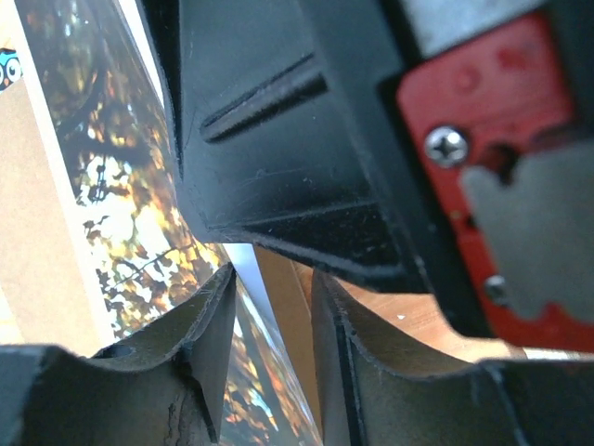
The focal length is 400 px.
> Need the closer of pixel (76, 276) and pixel (145, 337) to the camera.
Pixel (145, 337).
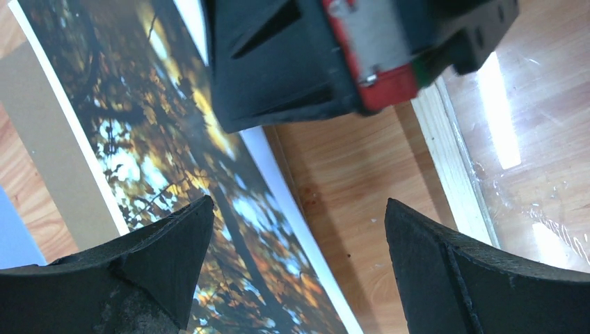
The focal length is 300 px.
> Need the closer of pixel (467, 255) and pixel (472, 131) to the camera.
Pixel (467, 255).
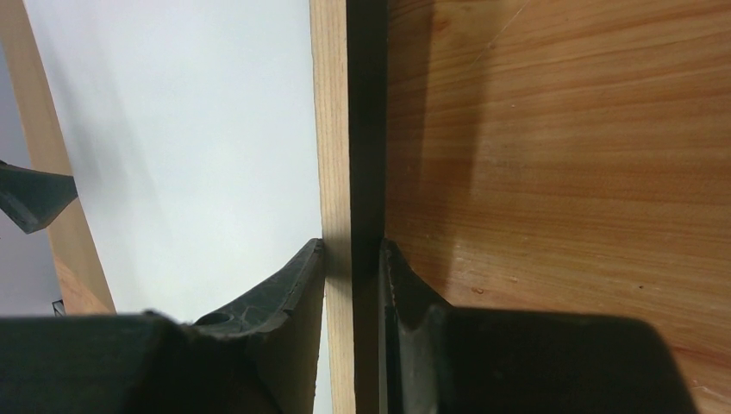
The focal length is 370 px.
> Need the closer of pixel (415, 190) and pixel (635, 392) to the camera.
Pixel (635, 392).
